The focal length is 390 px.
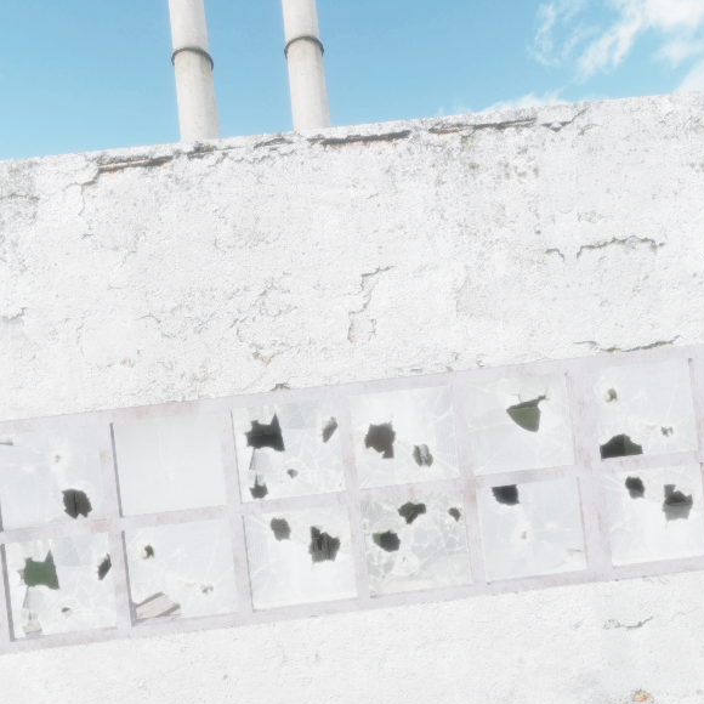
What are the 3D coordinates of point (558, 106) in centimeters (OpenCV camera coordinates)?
(229, -273, 429)

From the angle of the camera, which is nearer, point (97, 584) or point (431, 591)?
point (431, 591)

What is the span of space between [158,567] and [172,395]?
361 inches

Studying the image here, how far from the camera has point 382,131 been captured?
4.25 m

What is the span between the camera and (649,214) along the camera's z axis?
4324mm

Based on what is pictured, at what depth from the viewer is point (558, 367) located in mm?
4342

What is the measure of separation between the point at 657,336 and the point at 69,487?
13334 millimetres

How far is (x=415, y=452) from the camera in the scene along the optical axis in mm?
10869

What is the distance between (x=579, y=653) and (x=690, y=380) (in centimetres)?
328

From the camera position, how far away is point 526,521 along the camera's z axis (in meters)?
11.3

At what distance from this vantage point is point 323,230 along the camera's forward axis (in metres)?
4.24

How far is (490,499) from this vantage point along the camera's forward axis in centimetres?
1300

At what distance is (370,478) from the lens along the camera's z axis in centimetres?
1081

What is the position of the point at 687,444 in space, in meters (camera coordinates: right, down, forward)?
(9.67, 2.67, 11.30)

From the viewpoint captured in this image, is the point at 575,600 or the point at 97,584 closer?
the point at 575,600

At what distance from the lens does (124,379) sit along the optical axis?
419 cm

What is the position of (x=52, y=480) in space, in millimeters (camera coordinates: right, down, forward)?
(-8185, 3492, 10598)

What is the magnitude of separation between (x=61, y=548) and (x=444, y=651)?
1005cm

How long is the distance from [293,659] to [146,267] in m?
4.55

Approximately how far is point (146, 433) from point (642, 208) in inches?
540
